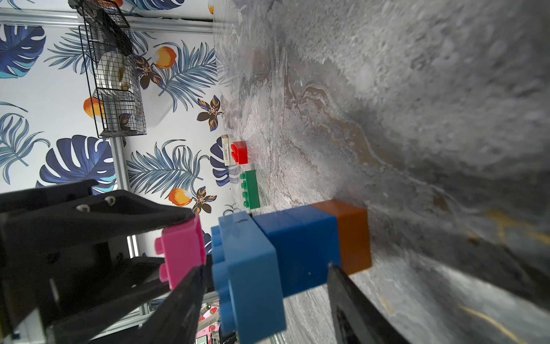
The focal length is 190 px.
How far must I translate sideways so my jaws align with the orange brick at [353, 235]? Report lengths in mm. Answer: 45 to the right
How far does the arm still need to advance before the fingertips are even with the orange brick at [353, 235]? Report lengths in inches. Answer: 0.6
